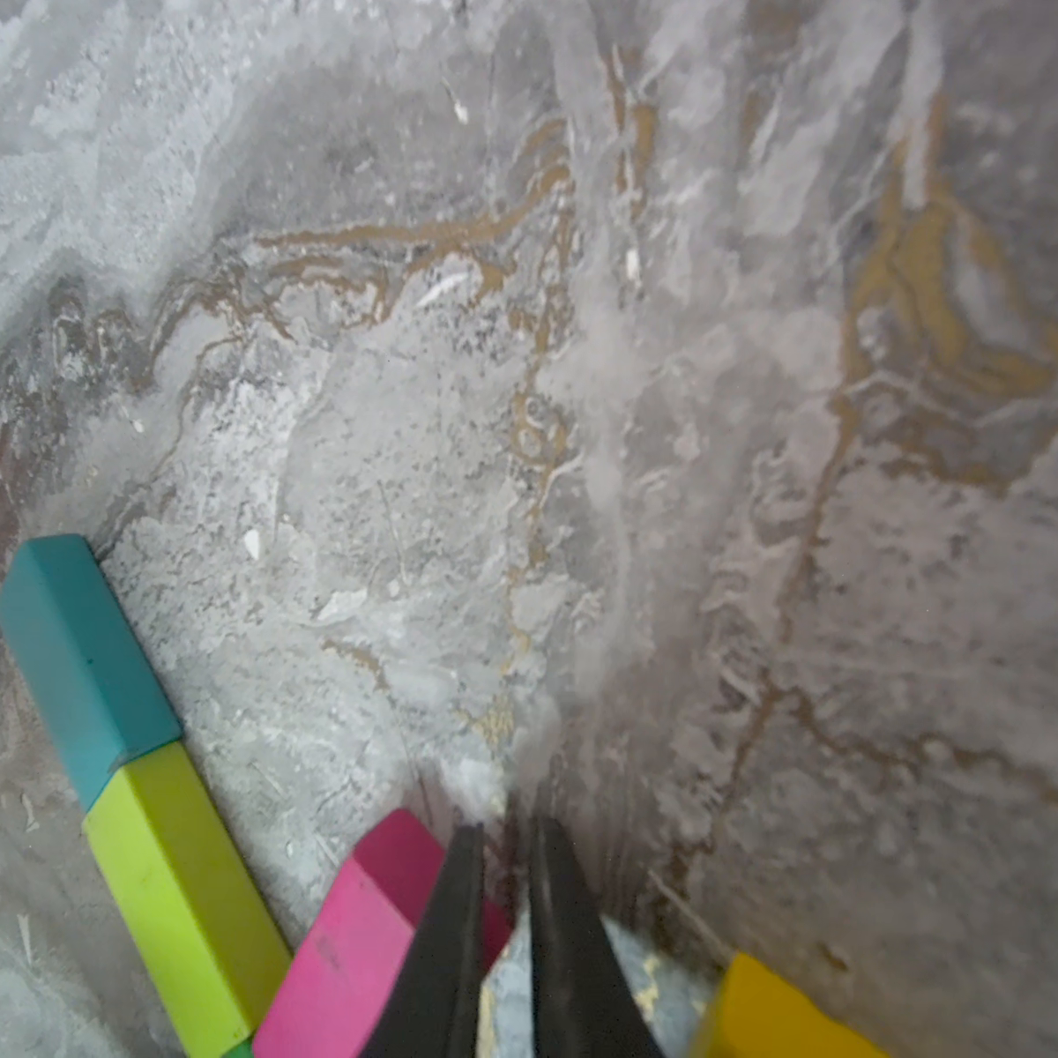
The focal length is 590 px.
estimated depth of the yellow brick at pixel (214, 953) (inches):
4.9
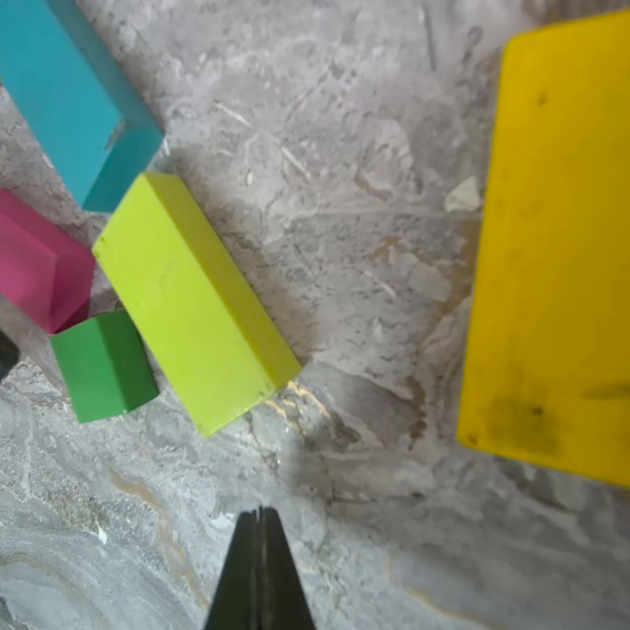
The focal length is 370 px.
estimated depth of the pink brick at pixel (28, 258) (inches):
4.9
